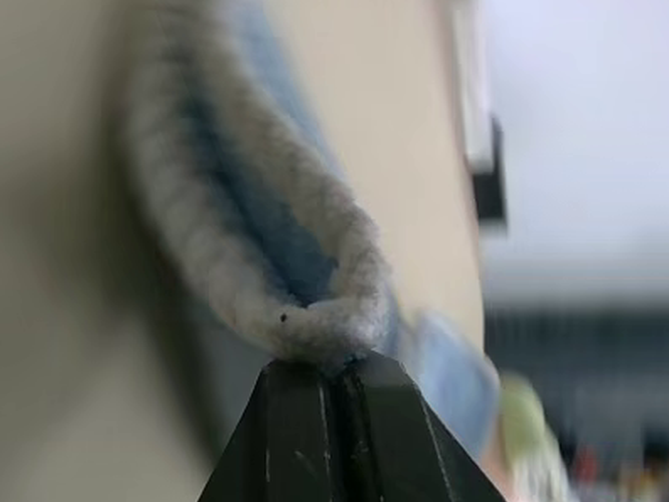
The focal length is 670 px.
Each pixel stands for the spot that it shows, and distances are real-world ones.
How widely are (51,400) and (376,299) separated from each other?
0.153ft

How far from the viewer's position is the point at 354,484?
6.6 centimetres

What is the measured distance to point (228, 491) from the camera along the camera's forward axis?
0.209 feet

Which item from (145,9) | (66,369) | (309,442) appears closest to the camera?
(309,442)

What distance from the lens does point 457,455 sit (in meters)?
0.07

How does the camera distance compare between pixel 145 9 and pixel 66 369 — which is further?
pixel 145 9

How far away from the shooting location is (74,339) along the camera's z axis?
0.09 m

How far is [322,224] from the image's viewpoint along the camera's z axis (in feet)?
0.33

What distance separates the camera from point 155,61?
11.2 cm

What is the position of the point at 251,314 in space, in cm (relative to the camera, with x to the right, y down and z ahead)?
(-1.2, 0.9, 9.3)

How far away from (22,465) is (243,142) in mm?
59

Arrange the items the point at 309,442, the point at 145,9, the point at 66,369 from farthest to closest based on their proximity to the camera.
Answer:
the point at 145,9, the point at 66,369, the point at 309,442

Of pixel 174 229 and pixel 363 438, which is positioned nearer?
pixel 363 438

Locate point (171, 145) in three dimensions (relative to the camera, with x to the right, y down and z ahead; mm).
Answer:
(-26, -17, 106)

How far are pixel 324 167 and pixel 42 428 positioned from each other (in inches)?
2.24

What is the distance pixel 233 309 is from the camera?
0.10m

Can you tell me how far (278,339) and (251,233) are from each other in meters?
0.02

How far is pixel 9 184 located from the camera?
0.280 ft

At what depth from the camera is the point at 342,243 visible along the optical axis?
0.10 m

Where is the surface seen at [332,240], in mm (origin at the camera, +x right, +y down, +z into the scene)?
(0, -1, 99)

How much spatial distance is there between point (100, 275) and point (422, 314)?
1.145 feet

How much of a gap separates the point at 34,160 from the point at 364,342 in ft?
0.17

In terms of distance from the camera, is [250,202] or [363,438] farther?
[250,202]
